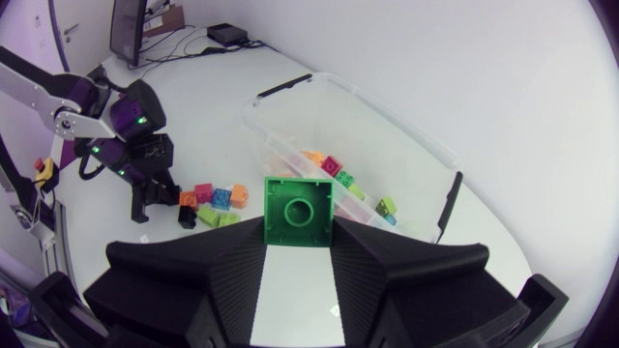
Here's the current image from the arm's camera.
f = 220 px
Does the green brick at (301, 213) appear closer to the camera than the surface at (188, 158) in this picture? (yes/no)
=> yes
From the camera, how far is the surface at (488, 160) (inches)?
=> approximately 15.8 inches
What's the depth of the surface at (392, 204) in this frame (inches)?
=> approximately 14.6 inches
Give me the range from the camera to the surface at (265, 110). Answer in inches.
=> approximately 12.2 inches
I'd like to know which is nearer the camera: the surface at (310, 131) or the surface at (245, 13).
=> the surface at (310, 131)
